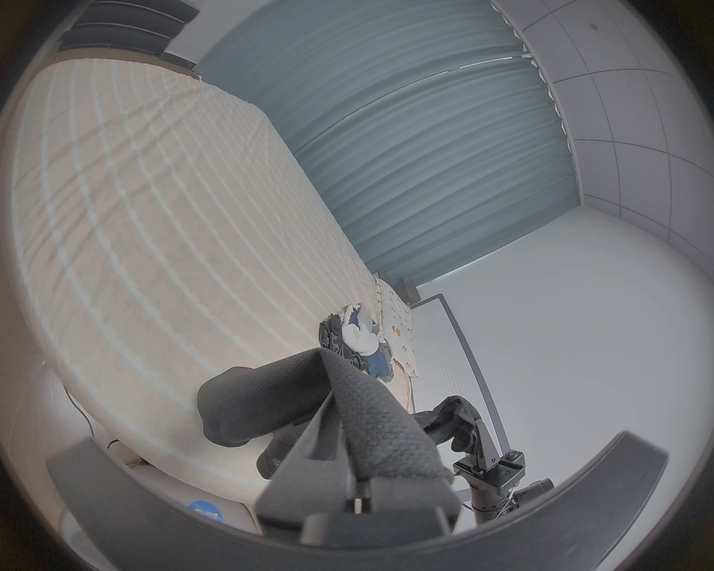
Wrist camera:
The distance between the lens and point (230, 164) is 51 cm.
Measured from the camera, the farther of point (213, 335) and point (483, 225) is point (483, 225).
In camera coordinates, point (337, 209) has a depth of 164 cm.
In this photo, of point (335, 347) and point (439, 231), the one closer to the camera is point (335, 347).
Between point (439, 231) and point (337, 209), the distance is 96 cm.
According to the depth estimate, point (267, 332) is 42 cm from the camera.
